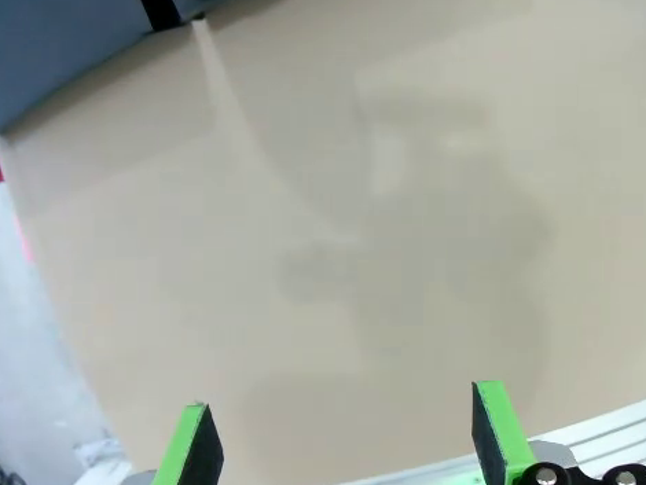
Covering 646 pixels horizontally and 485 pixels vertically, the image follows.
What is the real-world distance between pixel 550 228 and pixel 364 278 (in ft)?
0.446

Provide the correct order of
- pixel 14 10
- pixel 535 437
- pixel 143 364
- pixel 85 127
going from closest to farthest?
pixel 14 10, pixel 535 437, pixel 85 127, pixel 143 364

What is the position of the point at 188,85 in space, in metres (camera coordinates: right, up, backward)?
(-0.100, 0.117, -0.351)

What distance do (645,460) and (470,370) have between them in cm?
33.6

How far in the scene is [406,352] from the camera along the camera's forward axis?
358mm

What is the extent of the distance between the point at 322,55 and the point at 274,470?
13.37 inches

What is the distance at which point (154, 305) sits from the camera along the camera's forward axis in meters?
0.394

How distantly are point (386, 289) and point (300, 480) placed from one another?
7.58 inches

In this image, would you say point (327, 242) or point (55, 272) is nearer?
point (327, 242)

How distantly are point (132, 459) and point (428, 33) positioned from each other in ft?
1.499

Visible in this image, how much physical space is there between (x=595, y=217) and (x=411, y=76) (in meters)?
0.160

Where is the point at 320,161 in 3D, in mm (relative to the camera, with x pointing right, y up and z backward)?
(-2, 56, -343)

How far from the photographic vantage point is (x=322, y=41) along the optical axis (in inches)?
12.84

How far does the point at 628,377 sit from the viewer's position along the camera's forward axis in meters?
0.326

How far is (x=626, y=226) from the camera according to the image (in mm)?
307

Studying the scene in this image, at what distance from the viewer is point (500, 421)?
0.353 feet

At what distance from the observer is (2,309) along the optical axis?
1627 millimetres

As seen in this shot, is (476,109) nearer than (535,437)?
Yes

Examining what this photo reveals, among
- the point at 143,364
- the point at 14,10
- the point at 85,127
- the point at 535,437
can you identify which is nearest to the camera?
the point at 14,10

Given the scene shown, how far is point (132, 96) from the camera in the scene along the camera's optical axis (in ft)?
1.187

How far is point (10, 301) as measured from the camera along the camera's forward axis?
1608mm

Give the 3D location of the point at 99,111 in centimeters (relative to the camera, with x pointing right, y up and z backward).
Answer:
(-18.2, 10.8, -37.0)

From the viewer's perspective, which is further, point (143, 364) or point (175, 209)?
point (143, 364)
